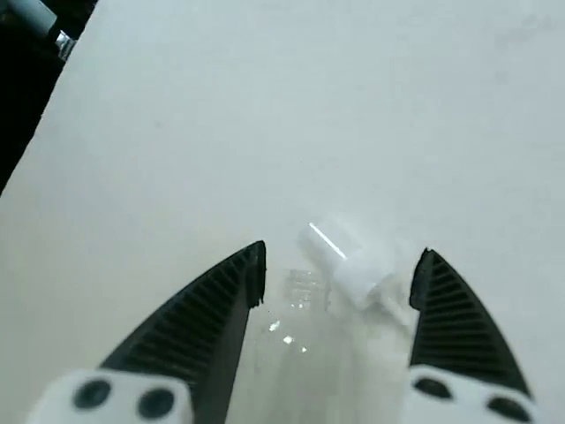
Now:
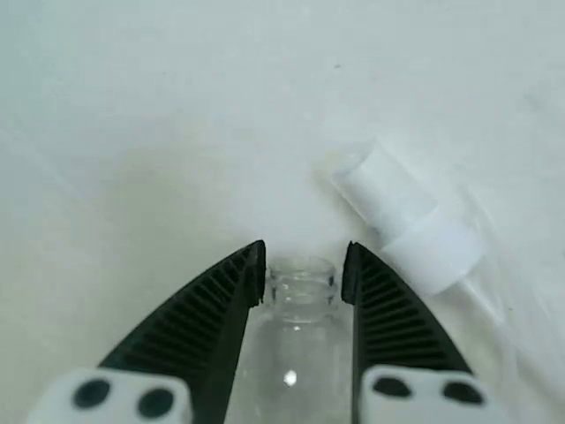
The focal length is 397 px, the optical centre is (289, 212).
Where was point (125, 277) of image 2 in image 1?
hidden
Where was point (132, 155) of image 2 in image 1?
[190, 234]
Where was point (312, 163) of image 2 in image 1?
[296, 231]
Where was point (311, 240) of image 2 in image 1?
[297, 283]
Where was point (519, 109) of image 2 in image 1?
[419, 190]
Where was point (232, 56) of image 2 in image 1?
[250, 171]
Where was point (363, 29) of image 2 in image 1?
[323, 151]
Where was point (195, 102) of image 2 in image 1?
[228, 199]
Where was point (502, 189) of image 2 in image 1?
[416, 241]
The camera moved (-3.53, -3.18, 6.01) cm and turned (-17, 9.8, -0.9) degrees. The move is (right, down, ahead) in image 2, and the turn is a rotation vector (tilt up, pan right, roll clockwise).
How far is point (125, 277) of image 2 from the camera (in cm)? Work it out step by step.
Match in image 1: hidden, so can't triangulate
Depth ≈ 14.7 cm
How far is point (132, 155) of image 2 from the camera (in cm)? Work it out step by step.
Match in image 1: (190, 234)
Lens distortion: small
With the camera's turn undone = (190, 234) rotated by (17, -9.8, 0.9) degrees = (110, 109)
Disparity in y = 109 - 155 = -46 px
Pixels from centre = 109 - 212 = -103 px
Depth = (focal length × move down - pixels from centre × move ahead) / disparity = (397 × (-3.18) - (-103) × 6.01) / (-46) = (-1262.46 - (-619.03)) / (-46) = -643.43 / (-46) = 14.0 cm
